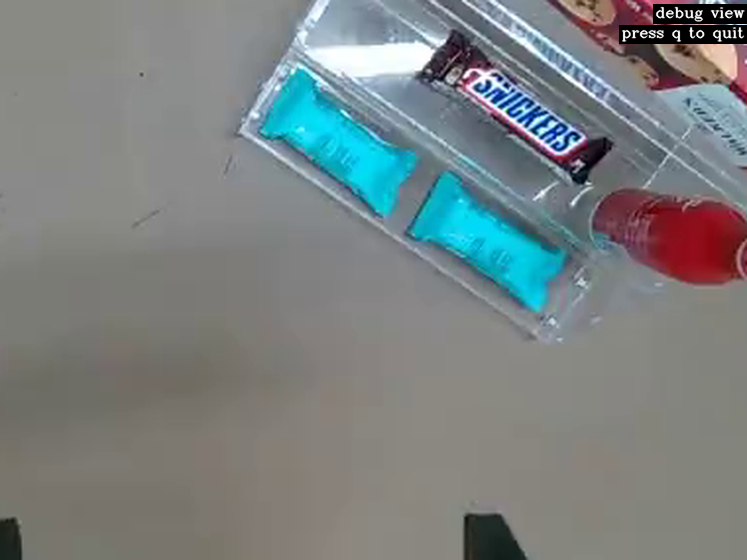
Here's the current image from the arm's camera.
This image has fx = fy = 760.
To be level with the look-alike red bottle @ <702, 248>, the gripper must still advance 10.6 in.
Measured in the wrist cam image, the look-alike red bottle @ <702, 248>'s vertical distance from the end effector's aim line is 1.0 in up.
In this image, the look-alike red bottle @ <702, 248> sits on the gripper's right.
